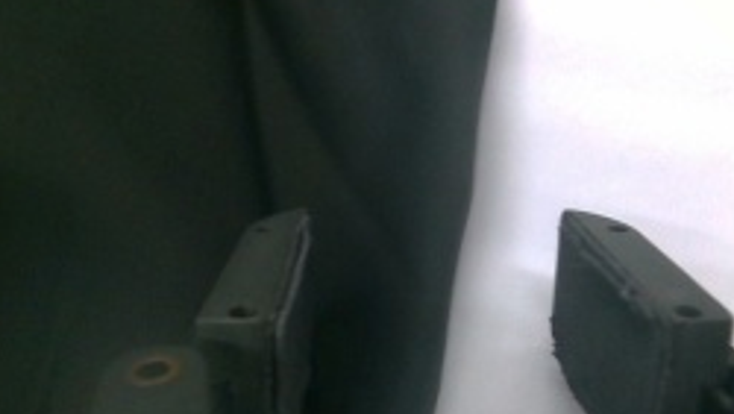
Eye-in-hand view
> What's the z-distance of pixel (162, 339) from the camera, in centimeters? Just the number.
14.1
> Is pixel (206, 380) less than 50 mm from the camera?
No.
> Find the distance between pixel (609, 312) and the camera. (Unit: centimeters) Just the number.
8.2
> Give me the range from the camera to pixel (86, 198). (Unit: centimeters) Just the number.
16.3
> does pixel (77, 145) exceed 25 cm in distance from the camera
No.
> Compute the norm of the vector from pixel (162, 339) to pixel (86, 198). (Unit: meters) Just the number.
0.047
